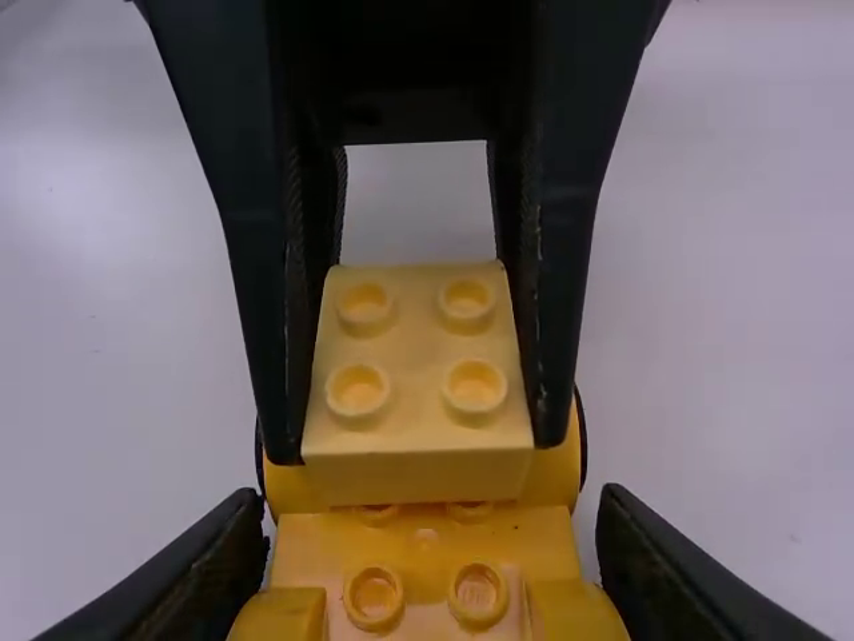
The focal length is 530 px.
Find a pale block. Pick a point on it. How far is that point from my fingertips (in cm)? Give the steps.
Where the fingertips would meet: at (432, 518), depth ~ 9.5 cm
Pale block: at (416, 361), depth ~ 8.3 cm
Ahead = object depth - fingertip depth = 8.3 - 9.5 = -1.2 cm
Right of the fingertips ~ -0.3 cm
Down from the fingertips ~ -2.9 cm
Distance = sqrt(ahead**2 + right**2 + down**2) = sqrt((-1.2)**2 + (-0.3)**2 + (-2.9)**2) = 3.2 cm
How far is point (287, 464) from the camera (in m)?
0.077
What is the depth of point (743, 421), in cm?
12.5
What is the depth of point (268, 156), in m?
0.067
